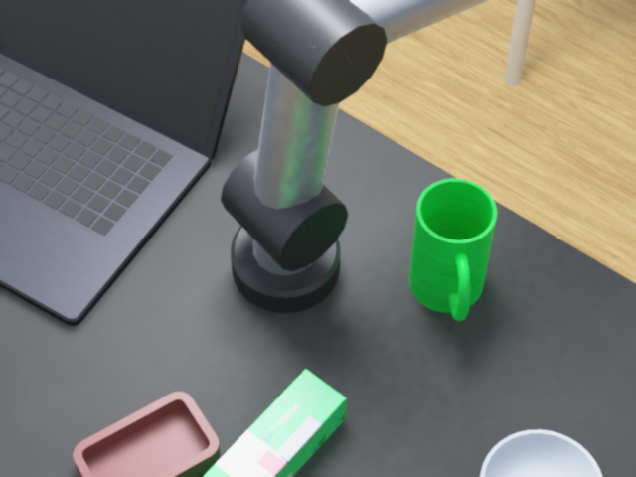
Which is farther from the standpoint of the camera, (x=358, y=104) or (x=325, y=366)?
(x=358, y=104)

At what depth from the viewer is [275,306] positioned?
1263 mm

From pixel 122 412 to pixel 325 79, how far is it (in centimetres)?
36.8

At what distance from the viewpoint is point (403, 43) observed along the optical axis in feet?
7.836

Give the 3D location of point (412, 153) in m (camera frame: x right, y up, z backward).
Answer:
(0.094, 0.084, -1.380)

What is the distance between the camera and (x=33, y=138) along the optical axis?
1374 mm

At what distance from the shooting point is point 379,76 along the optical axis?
2.346m

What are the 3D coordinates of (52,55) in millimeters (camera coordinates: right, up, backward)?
(-268, 185, -1406)

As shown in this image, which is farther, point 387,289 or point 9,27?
point 9,27

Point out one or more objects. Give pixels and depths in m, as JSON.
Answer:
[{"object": "tray", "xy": [152, 443], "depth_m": 1.198}]

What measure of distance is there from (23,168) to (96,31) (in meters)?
0.153

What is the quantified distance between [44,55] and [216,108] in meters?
0.203

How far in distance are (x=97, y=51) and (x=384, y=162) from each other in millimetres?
303

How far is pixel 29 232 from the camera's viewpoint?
4.301 feet

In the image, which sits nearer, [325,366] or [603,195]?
[325,366]

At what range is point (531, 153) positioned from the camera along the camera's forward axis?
225.5 cm

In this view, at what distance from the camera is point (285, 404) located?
1.179 m

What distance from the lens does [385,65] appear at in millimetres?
2360
